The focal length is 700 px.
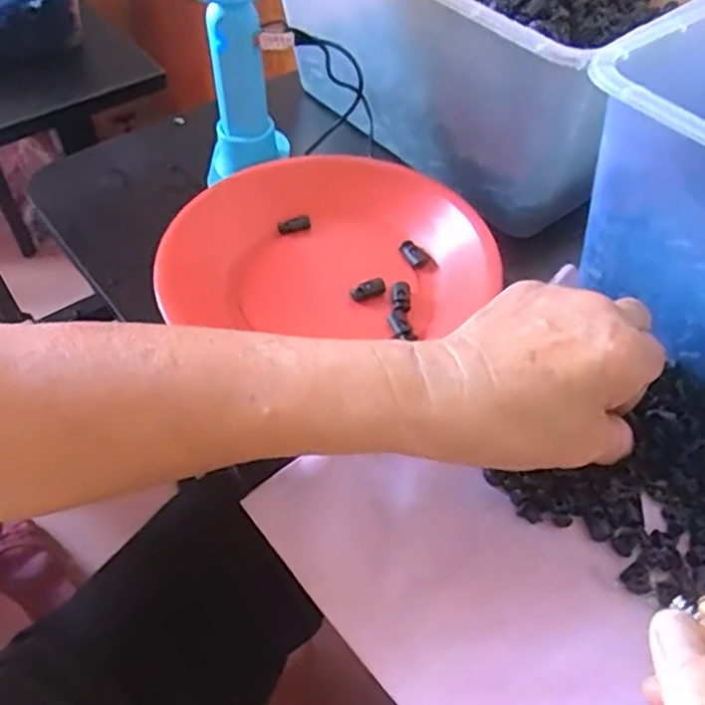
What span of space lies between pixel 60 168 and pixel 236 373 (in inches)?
12.44

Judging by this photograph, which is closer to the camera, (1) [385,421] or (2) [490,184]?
(1) [385,421]

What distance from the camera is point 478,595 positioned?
311mm

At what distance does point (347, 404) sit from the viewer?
0.27 metres

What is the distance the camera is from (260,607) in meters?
0.58

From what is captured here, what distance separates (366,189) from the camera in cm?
46.7

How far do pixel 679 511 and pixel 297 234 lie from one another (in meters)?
0.28

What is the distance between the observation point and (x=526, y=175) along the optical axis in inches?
16.21

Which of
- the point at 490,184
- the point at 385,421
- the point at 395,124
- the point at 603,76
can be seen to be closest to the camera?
the point at 385,421

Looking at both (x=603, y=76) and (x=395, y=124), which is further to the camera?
(x=395, y=124)

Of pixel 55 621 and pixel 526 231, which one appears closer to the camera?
pixel 526 231

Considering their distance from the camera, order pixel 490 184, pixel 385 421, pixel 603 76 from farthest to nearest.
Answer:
pixel 490 184 → pixel 603 76 → pixel 385 421

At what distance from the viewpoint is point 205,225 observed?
1.429ft

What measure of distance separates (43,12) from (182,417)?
458 millimetres

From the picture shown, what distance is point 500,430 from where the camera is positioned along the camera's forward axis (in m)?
0.28

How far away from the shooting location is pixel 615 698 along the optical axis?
11.03 inches

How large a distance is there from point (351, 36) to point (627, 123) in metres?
0.24

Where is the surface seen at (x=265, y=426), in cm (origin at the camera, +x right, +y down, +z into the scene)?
(-3.4, 2.9, 27.6)

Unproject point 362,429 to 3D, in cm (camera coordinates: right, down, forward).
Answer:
(0.4, 3.0, 27.4)

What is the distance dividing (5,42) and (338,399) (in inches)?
19.04

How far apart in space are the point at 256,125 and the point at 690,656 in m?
0.40

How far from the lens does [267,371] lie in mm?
275

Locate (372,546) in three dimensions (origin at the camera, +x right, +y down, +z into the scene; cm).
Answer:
(0.9, 8.9, 31.9)
